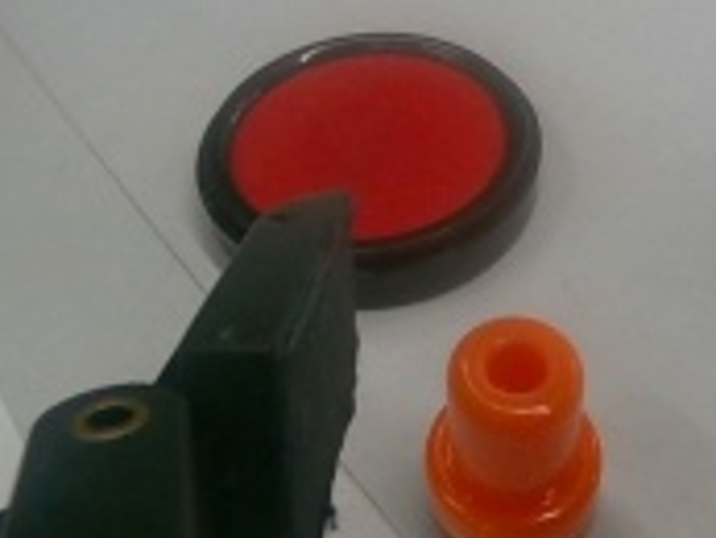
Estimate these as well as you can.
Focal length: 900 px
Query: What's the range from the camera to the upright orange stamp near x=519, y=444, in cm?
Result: 11.7 cm
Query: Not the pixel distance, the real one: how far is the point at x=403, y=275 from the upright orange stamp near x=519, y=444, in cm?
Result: 5.1 cm
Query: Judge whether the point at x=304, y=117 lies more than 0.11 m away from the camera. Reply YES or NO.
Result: YES
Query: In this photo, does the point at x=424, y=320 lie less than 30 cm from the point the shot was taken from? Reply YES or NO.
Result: YES
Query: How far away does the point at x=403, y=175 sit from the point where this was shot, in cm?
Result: 17.5 cm
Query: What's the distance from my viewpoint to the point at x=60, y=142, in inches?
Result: 8.3 in
